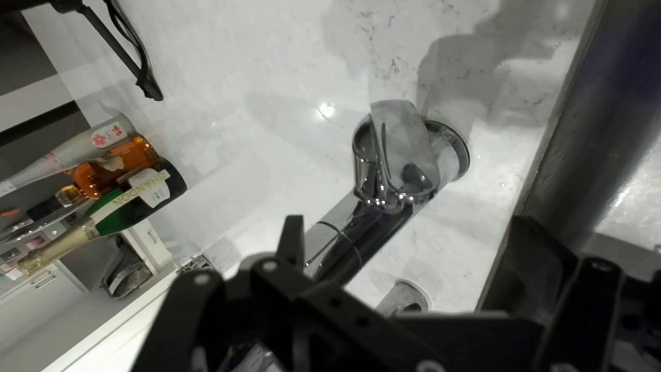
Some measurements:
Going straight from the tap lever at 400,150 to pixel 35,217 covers 31.5 inches.
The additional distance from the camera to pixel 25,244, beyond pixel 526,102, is 72.8 inches.
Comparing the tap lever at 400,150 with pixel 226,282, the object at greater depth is the tap lever at 400,150.
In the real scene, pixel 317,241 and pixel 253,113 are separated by 10.8 inches, point to point.
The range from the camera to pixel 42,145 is 77.6 inches.
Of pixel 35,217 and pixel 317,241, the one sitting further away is pixel 35,217.
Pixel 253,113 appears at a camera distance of 17.6 inches.
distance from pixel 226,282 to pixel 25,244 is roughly 100.9 inches
